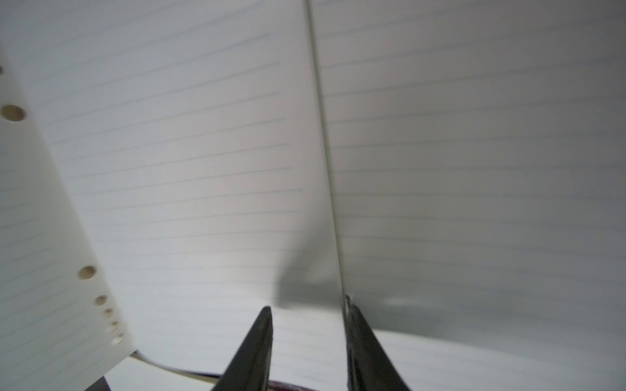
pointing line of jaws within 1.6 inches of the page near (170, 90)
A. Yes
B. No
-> B
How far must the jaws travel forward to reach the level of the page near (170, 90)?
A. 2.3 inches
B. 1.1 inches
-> B
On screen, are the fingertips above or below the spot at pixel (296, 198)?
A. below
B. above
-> A
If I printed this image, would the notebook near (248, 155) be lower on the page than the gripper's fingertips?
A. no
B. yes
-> A
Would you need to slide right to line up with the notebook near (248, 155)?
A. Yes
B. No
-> B
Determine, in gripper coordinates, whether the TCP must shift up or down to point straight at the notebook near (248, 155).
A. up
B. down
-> A
